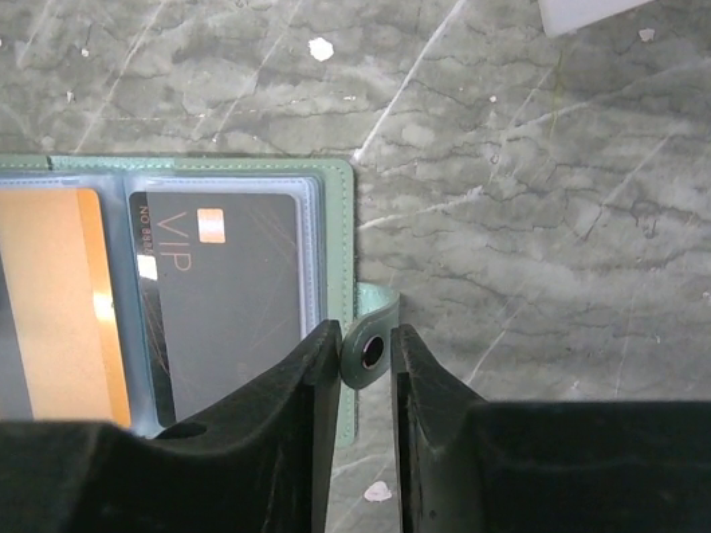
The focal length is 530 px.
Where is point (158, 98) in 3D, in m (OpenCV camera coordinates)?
(-0.063, -0.054, 0.173)

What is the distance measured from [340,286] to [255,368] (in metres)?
0.045

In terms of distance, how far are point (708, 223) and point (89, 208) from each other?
20.6 centimetres

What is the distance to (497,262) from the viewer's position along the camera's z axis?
0.174 metres

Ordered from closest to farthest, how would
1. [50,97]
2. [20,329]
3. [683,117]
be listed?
[683,117]
[50,97]
[20,329]

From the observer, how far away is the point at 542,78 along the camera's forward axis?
158 millimetres

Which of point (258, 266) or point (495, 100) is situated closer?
point (495, 100)

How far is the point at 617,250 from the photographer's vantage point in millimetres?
168

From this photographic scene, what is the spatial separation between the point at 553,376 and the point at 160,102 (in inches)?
6.36

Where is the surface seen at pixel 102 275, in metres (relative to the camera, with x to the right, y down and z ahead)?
(-0.089, 0.003, 0.191)

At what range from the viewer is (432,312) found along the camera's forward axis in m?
0.181

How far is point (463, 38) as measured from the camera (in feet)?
0.518

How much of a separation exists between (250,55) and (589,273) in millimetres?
130

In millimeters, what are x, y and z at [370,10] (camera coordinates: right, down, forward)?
(5, -77, 159)

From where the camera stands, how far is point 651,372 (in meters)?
0.177

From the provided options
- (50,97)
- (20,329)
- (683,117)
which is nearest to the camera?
(683,117)

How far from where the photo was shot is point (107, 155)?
0.590 feet

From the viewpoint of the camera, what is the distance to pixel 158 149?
0.582 feet

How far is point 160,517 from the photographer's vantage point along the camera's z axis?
4.8 cm

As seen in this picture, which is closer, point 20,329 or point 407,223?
point 407,223

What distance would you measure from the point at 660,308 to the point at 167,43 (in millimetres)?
183

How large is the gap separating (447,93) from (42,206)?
0.467 feet
